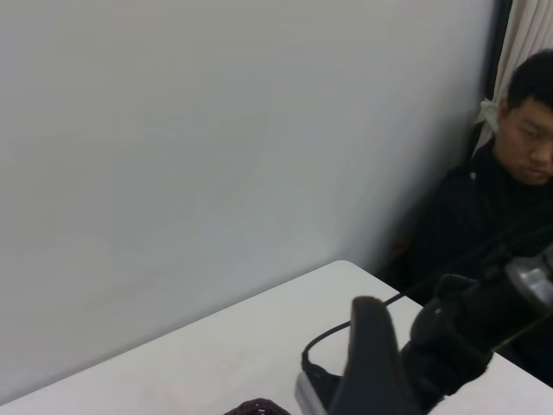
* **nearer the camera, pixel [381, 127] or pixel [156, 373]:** pixel [156, 373]
